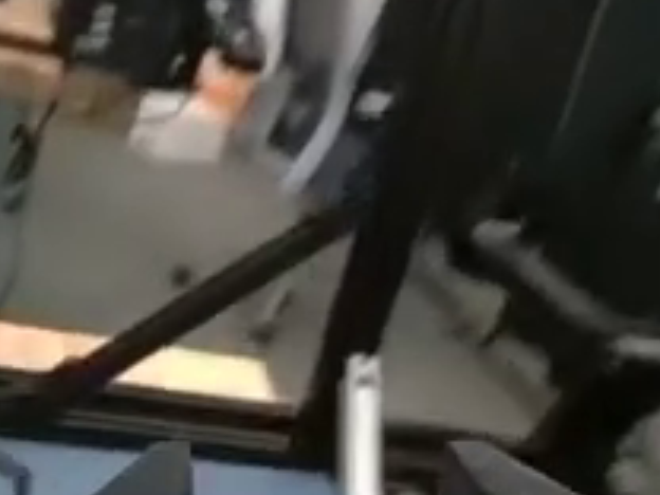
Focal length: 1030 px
What's the spatial distance between point (410, 128) and point (99, 458) in centimeters? Use a full sentence.
The 3D distance between point (410, 128) and point (99, 458) comes to 33.3 centimetres.

Depth reading at point (325, 236) in centimeters? Use a full sentence.
The camera's distance to point (325, 236) comes out to 75.5 centimetres.

Please tell me the depth of point (410, 128) as seen from the camera. Use centimeters. Use a full sentence.
Point (410, 128) lies at roughly 72.5 centimetres from the camera.

